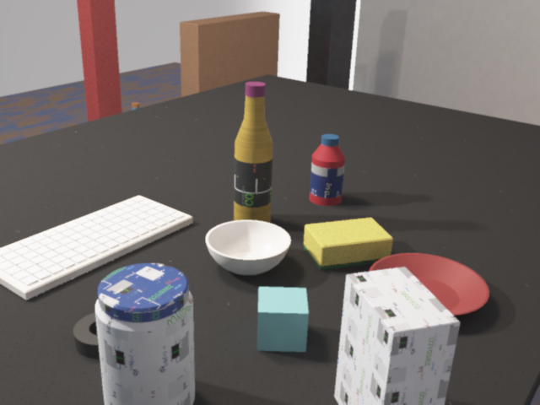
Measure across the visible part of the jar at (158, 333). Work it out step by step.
True span ≈ 8.7 cm
Endpoints: (97, 335), (194, 333)
Span in pixels = √((194 − 97)² + (335 − 333)²) = 97 px
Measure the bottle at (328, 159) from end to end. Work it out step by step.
True span ≈ 12.5 cm
Endpoints: (325, 205), (330, 134)
Span in pixels = √((330 − 325)² + (205 − 134)²) = 71 px
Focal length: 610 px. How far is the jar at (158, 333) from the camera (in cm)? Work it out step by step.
Depth = focal length × true span / span in pixels = 610 × 8.7 / 97 = 54.7 cm
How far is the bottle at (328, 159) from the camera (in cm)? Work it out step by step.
Depth = focal length × true span / span in pixels = 610 × 12.5 / 71 = 107.4 cm
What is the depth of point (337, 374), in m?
0.618
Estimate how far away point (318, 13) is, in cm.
366.6
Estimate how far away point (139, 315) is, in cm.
52.7
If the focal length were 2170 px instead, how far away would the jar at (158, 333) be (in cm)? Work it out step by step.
Depth = focal length × true span / span in pixels = 2170 × 8.7 / 97 = 194.6 cm
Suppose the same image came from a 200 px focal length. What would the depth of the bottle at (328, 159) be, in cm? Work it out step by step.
Depth = focal length × true span / span in pixels = 200 × 12.5 / 71 = 35.2 cm
